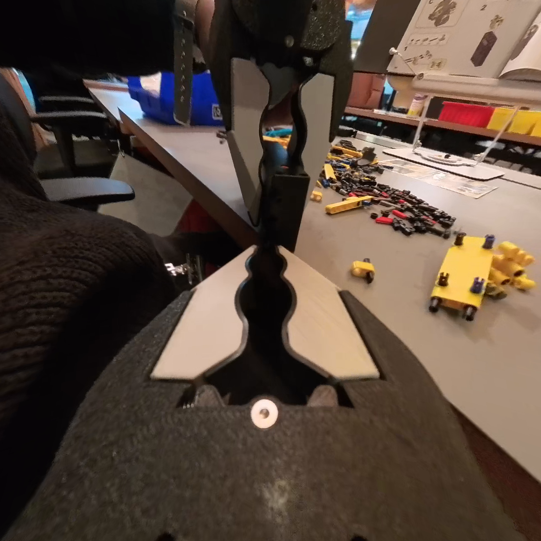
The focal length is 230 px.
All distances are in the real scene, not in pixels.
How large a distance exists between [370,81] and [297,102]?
259.2cm

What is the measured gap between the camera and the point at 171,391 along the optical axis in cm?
6.0

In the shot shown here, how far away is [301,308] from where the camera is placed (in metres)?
0.09

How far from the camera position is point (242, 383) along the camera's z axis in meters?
0.11

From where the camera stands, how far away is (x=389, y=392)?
60 mm

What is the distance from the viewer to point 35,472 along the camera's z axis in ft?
0.25

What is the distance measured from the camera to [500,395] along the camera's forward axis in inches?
4.00

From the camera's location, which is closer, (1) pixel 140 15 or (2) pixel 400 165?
(1) pixel 140 15

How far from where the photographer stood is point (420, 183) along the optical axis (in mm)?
368

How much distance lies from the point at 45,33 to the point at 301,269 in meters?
0.32

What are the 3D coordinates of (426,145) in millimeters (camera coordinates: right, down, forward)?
(1181, -948, 1719)

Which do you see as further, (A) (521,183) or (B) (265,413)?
(A) (521,183)

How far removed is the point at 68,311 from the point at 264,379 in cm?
9.0

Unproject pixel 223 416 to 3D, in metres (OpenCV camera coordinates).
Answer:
(-0.011, 0.033, 0.051)

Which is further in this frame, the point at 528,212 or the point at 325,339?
the point at 528,212

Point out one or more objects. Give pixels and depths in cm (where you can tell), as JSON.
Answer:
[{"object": "stand", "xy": [451, 86], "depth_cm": 40.4}, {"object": "chair armrest", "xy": [88, 187], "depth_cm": 36.6}, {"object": "blue bin", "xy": [169, 96]}, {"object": "small yellow connector", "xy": [363, 268], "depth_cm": 15.5}, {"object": "grey table", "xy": [425, 355], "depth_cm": 11.5}]

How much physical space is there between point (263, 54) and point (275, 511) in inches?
8.29

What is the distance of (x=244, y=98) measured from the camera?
146 millimetres
